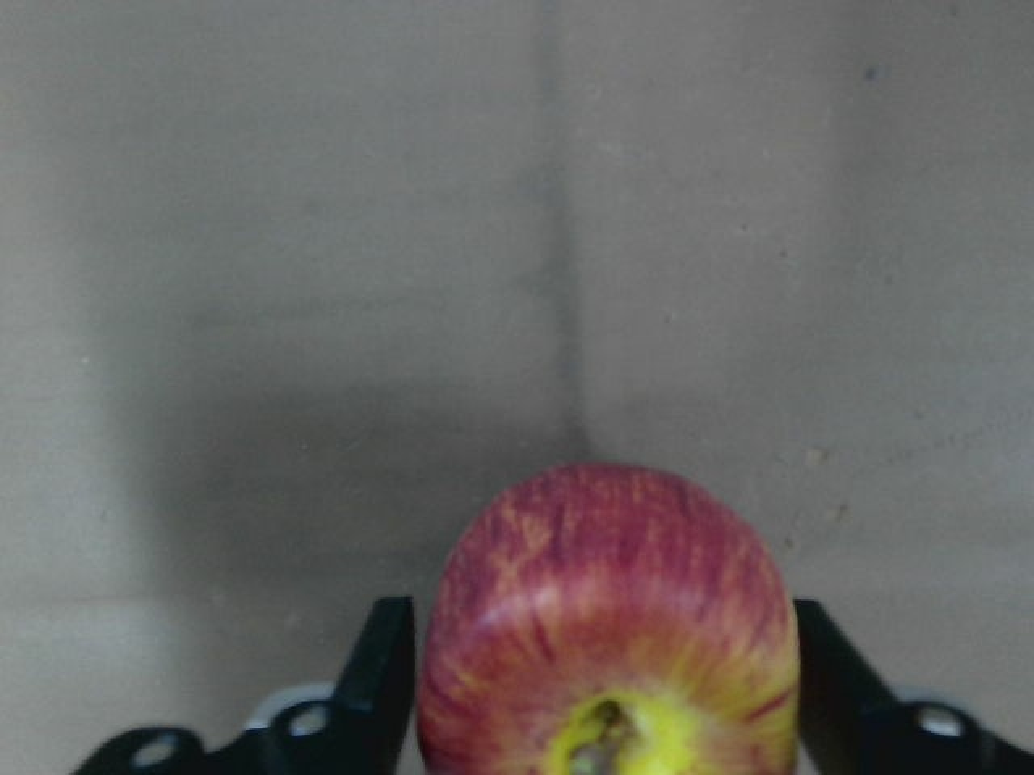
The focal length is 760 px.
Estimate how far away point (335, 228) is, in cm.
15.8
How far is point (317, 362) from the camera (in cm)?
16.4
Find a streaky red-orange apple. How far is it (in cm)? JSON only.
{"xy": [605, 630], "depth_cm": 10.8}
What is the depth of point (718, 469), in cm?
16.6
